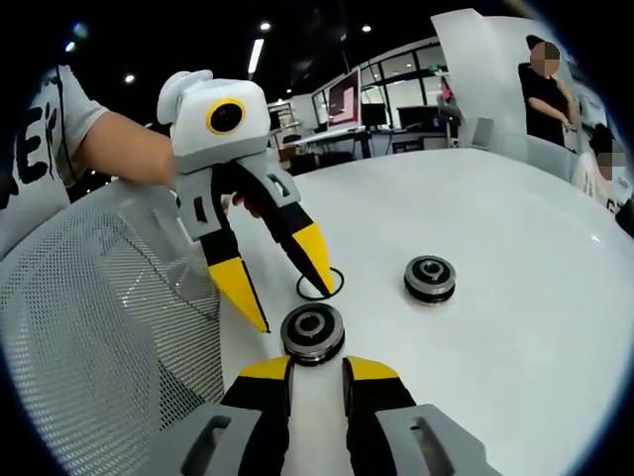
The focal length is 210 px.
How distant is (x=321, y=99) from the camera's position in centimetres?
381.6

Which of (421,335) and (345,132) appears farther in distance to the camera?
(345,132)

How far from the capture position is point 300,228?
14.0 centimetres

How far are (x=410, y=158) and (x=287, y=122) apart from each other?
14.294 feet

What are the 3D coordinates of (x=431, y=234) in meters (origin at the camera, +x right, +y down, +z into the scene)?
(0.122, -0.019, 0.205)

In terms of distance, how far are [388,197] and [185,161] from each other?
279 mm

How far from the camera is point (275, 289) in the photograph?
0.190m

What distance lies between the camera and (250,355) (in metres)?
0.135

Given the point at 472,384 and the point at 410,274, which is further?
the point at 410,274

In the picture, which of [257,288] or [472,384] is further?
[257,288]

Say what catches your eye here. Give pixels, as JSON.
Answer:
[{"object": "loose rubber ring", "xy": [342, 279]}]

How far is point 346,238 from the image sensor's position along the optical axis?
0.234 meters

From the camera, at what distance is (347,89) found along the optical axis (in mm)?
633

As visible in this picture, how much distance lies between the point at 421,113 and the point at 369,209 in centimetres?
285.1

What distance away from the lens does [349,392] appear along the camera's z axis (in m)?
0.076

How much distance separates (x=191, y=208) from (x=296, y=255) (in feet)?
0.265

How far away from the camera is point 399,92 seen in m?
2.761

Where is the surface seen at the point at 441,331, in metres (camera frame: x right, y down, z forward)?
(0.082, 0.054, 0.117)
